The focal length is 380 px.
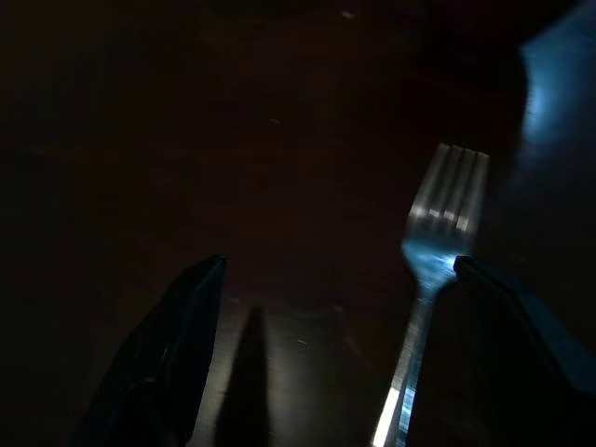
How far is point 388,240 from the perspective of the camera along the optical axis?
13.9cm

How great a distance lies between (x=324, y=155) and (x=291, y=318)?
0.246 ft

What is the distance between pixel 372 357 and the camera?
0.115 m

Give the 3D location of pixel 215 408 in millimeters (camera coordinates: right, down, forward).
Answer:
(-25, 56, 111)

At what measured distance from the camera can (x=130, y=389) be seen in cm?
6.6

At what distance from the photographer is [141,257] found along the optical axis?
5.52 inches

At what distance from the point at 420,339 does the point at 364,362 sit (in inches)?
0.73

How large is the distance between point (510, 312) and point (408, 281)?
52 millimetres

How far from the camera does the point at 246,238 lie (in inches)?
5.63

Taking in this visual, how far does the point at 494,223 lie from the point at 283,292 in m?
0.083

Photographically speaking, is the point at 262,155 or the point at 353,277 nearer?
the point at 353,277

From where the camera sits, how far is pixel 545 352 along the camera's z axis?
0.228 feet

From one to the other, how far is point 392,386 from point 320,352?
23 mm

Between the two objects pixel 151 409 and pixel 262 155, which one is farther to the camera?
pixel 262 155

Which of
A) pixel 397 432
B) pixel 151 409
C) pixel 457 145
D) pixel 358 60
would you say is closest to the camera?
pixel 151 409

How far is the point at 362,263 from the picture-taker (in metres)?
0.135

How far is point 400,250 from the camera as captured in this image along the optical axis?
137 mm

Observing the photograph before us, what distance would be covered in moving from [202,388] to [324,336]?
4.6cm

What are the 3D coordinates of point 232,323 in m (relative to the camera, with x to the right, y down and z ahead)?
(-0.022, 0.034, 0.124)

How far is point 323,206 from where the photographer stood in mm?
150

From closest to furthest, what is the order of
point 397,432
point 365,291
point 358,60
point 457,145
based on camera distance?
point 397,432
point 365,291
point 457,145
point 358,60

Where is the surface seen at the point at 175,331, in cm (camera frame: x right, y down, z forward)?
(-2.2, 2.0, 6.7)
